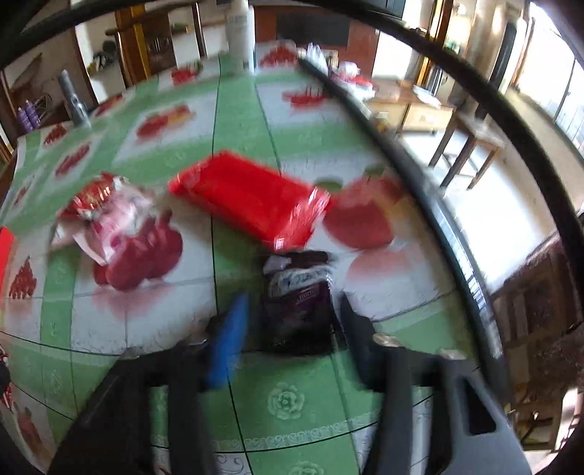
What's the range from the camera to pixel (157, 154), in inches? 8
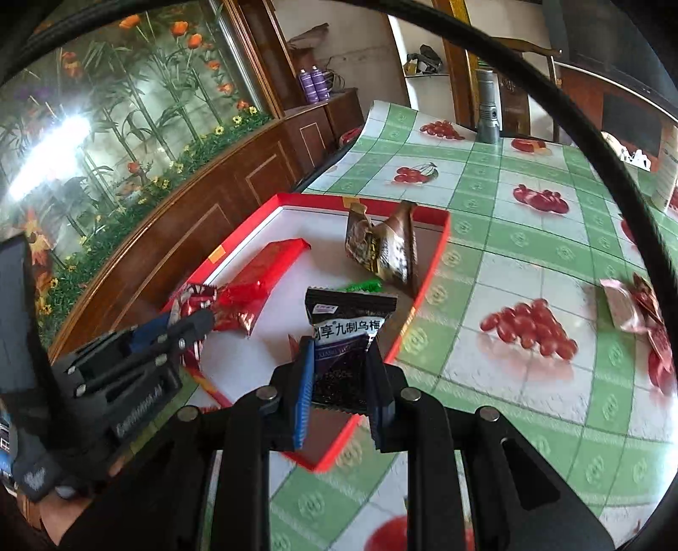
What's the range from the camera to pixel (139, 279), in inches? 29
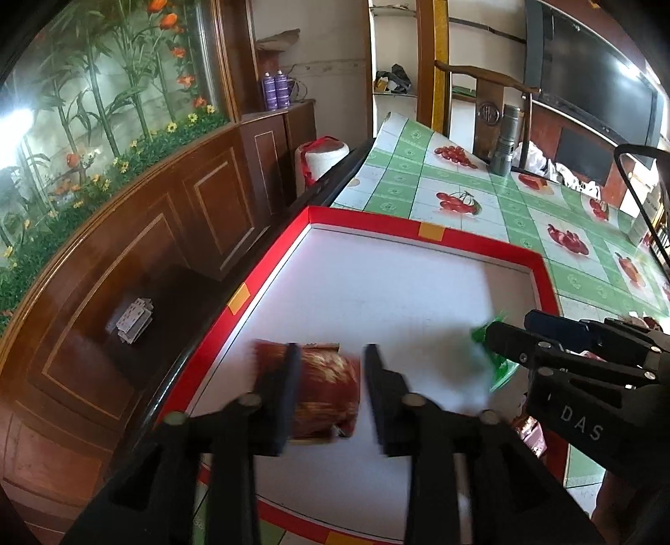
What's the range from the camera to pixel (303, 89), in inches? 50
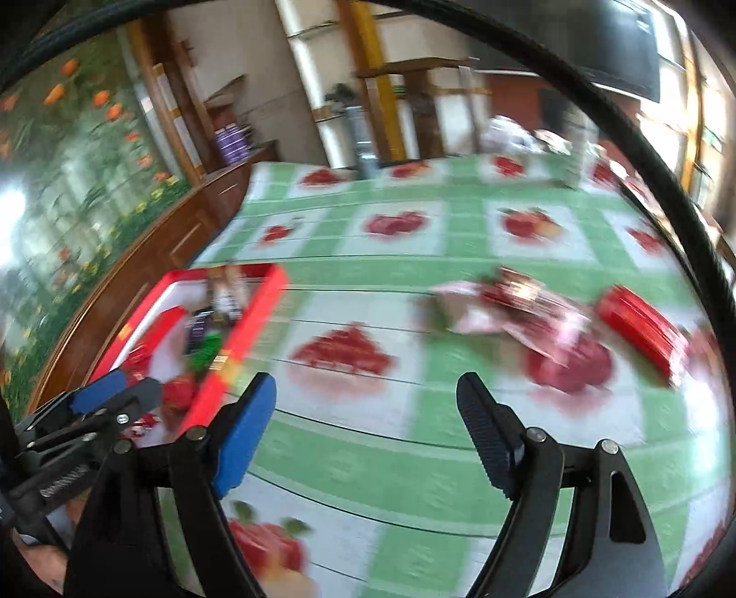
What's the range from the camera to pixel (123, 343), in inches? 12
